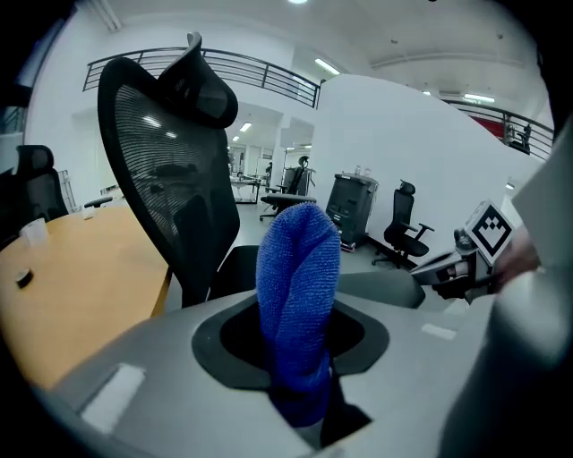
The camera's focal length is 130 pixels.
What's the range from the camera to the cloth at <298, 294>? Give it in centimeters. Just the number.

6.9

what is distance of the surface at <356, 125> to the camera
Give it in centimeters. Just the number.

215.0

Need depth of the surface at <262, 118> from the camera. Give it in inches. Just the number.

130.4

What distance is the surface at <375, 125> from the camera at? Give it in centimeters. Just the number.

183.5

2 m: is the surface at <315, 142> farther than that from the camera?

Yes.

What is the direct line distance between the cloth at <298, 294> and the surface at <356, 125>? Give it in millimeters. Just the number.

3183

